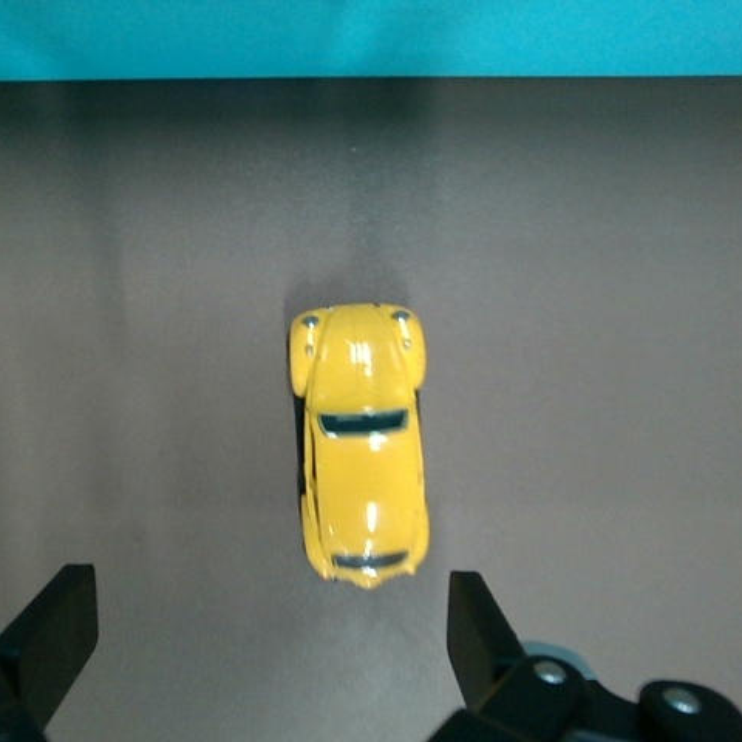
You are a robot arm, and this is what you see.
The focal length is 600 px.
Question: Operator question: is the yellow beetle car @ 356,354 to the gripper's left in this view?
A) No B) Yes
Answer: A)

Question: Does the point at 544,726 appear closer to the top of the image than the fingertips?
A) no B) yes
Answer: A)

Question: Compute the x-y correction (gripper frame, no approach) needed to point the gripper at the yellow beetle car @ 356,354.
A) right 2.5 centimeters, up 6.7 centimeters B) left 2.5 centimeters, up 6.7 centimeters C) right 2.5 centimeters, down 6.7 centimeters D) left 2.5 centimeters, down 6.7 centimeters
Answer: A)

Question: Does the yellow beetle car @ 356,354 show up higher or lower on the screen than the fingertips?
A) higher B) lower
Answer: A)

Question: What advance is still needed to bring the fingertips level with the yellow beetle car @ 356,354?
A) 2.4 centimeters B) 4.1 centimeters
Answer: B)

